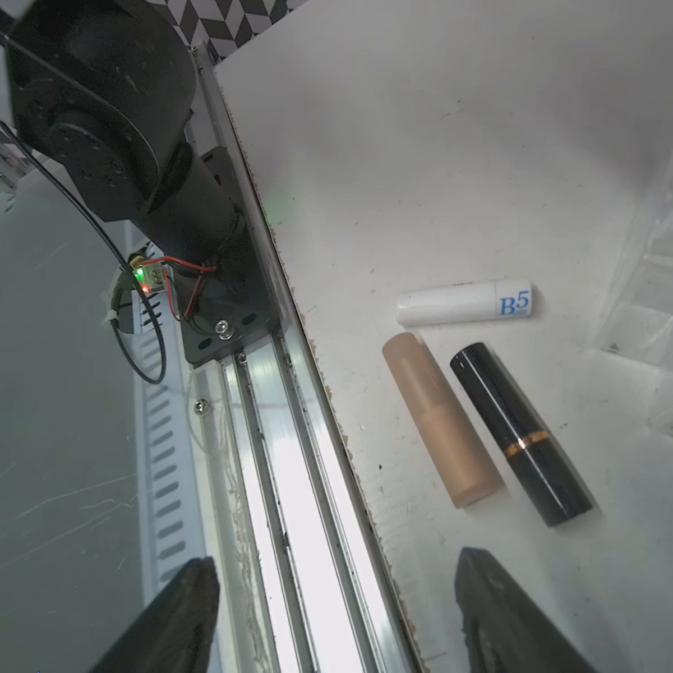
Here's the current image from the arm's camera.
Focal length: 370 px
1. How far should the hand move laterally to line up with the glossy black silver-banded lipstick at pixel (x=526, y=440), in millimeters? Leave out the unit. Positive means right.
85
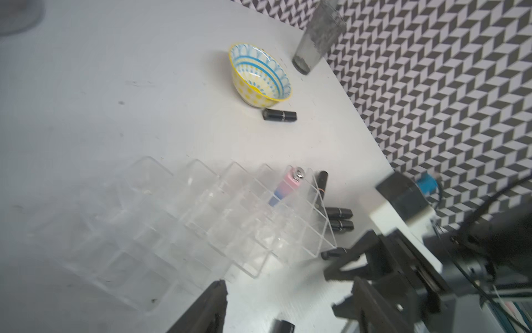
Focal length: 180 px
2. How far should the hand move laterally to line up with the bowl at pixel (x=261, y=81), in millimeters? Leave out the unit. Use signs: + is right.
-42
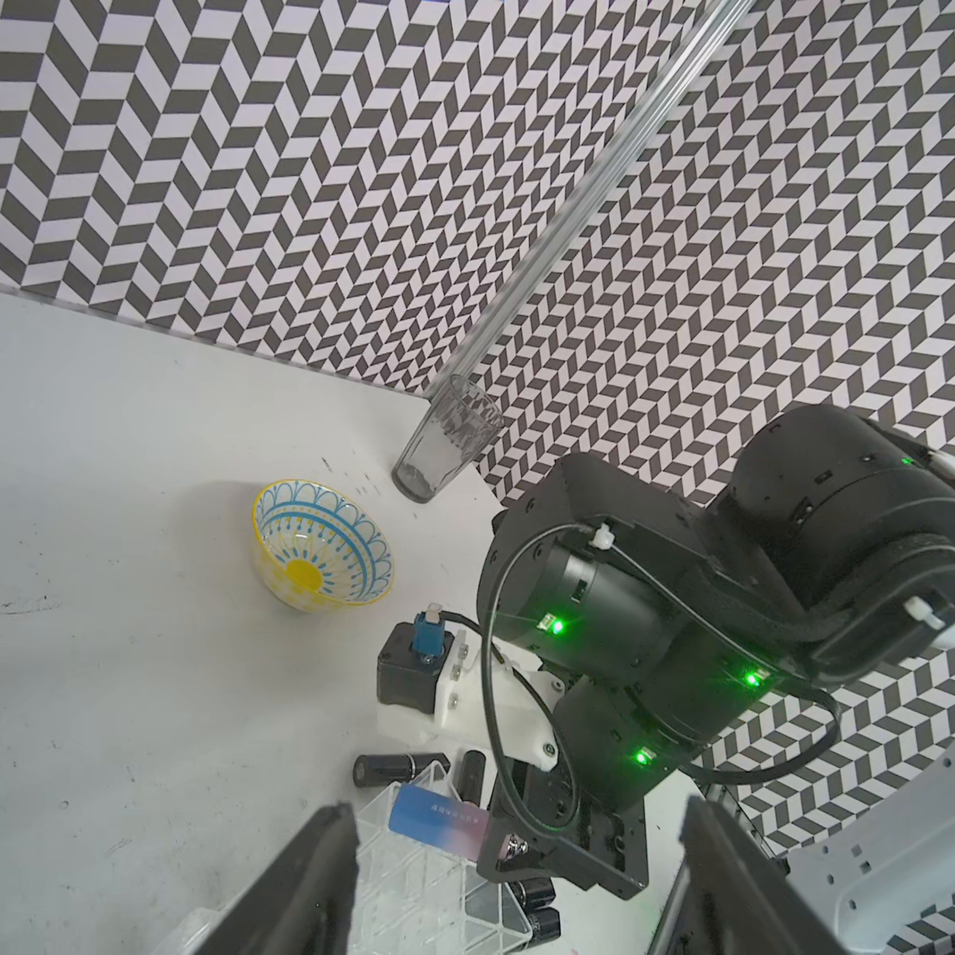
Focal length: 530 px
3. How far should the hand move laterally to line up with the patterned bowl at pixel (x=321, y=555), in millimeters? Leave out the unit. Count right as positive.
-157
